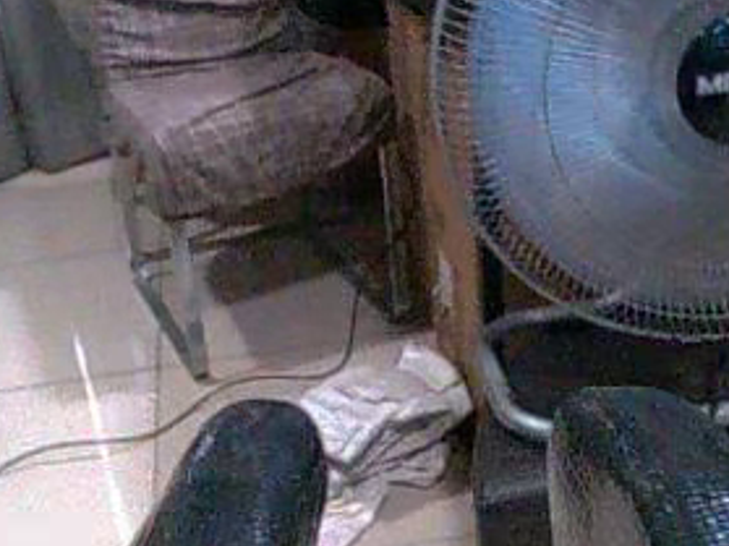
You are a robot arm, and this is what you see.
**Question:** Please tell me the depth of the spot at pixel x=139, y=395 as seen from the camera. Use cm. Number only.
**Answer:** 150.1

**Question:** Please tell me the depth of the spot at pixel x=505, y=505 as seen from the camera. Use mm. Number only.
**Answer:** 828

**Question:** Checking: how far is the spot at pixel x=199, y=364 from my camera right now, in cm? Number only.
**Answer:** 153.4

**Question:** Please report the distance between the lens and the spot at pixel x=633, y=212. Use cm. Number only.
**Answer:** 83.2

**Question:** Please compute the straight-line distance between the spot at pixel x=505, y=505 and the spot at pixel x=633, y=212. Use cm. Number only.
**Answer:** 24.9

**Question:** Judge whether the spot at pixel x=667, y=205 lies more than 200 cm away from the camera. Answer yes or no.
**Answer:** No

